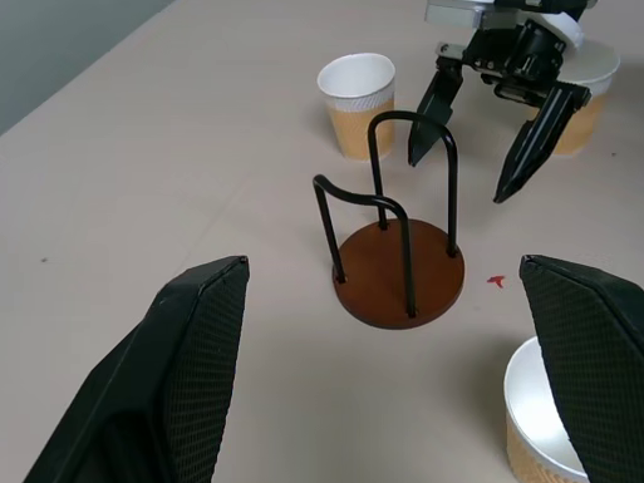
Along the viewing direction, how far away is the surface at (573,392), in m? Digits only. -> 0.08
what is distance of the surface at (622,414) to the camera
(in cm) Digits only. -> 7
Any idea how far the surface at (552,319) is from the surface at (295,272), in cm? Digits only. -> 32
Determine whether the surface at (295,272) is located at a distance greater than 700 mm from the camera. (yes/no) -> no
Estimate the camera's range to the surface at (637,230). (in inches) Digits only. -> 15
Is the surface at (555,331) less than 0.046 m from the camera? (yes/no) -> no
